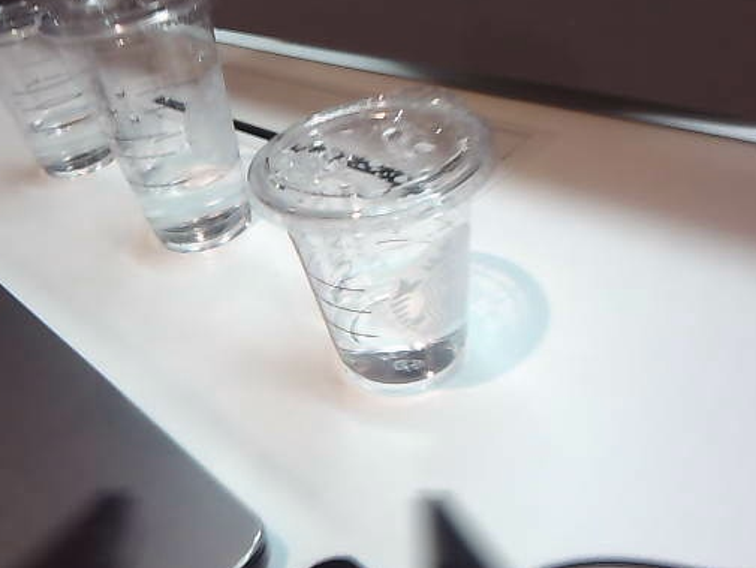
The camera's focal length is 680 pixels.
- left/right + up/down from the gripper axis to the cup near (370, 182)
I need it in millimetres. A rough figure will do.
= 15 right, 28 down
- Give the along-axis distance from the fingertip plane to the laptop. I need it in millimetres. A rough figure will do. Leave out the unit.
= 119
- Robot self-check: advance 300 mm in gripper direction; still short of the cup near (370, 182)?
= no
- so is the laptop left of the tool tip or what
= yes
